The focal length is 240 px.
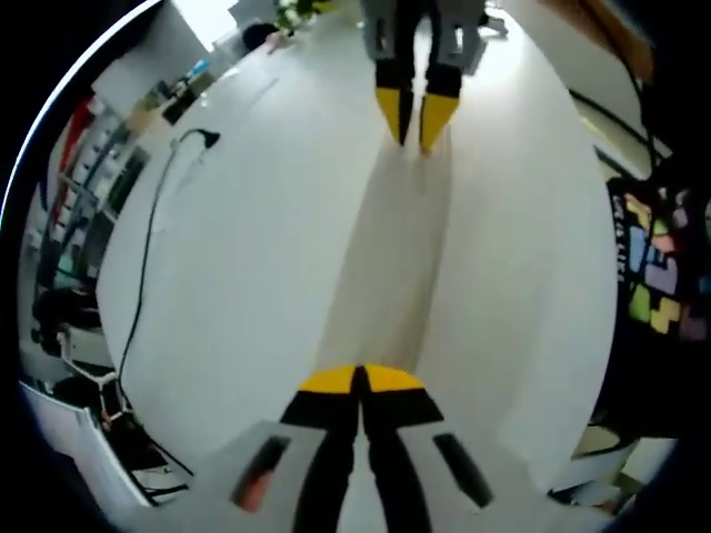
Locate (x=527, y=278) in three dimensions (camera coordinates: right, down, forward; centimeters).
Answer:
(11.8, 1.1, 13.6)

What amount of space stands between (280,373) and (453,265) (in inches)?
6.03

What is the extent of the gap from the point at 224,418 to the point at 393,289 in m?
0.201

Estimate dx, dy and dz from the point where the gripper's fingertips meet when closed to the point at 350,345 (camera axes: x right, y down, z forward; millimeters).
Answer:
(-6, 7, 28)

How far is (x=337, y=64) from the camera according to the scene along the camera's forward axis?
0.318 meters

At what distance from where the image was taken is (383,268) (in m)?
0.166

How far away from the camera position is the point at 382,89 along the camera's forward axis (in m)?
0.136

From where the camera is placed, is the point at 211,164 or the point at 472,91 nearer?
the point at 472,91

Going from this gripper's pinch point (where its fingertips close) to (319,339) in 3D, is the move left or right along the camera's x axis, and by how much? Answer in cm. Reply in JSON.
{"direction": "left", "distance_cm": 2.9}

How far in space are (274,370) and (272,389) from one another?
0.055 ft

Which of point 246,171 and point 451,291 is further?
point 246,171

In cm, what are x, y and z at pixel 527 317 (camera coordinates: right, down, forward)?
(11.4, 3.8, 12.8)

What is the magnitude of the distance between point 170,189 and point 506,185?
21.08 inches

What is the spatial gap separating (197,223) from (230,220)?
7.5cm

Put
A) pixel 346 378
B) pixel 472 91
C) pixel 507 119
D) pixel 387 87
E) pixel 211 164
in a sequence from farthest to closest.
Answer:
pixel 211 164
pixel 472 91
pixel 507 119
pixel 387 87
pixel 346 378

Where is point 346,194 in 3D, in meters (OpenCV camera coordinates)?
(-0.014, -0.059, 0.197)

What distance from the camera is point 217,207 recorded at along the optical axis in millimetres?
247

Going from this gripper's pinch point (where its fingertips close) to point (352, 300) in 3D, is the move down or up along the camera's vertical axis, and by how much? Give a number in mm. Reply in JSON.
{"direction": "up", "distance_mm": 23}

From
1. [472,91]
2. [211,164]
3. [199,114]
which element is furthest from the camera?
[199,114]

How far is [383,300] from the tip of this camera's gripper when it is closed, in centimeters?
4.5

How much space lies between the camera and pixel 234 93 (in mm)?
420

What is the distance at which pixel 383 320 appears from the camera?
153mm

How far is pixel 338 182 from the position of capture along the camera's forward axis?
0.204m

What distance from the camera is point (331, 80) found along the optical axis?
292 mm

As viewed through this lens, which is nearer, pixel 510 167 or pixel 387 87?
pixel 387 87

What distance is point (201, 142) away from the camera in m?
0.352

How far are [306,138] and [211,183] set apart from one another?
0.159 metres
